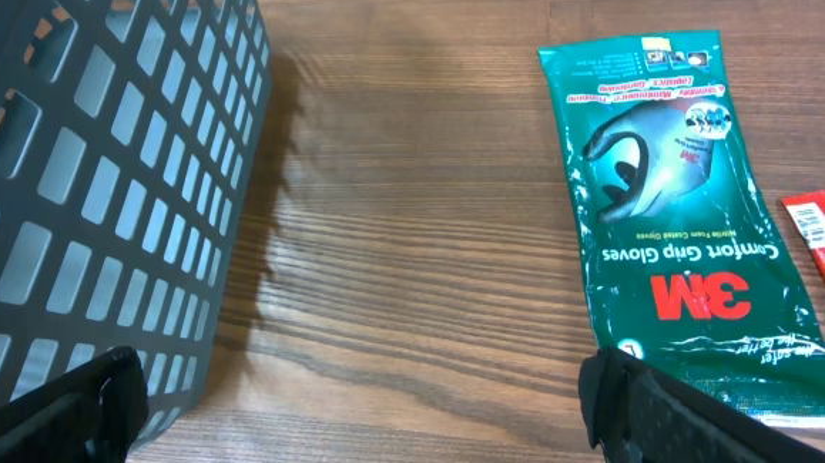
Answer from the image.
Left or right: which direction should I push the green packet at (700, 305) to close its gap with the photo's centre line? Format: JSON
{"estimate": "left"}
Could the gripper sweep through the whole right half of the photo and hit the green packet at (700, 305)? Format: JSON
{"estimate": "yes"}
